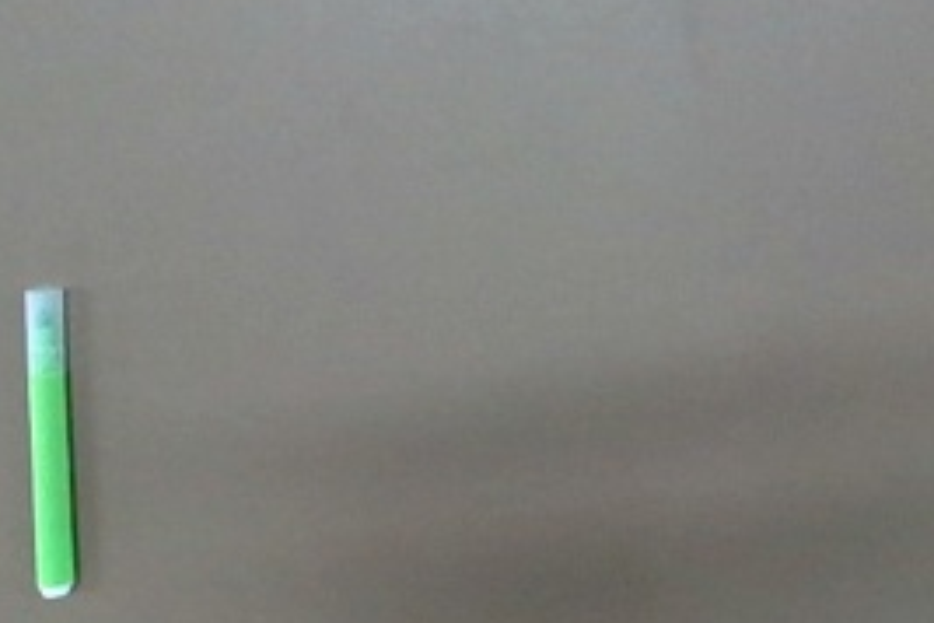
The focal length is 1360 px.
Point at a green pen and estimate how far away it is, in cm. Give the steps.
Position in the image: (43, 302)
Opposite edges: (44, 288), (57, 595)
Size in the image = √((57 - 44)² + (595 - 288)²) = 307 px
Physical size ≈ 13.2 cm
Distance = focal length · physical size / size in the image = 1360 · 13.2 / 307 = 58.5 cm
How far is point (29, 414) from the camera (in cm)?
57.0
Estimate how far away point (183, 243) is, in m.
0.564
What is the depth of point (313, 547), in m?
0.572
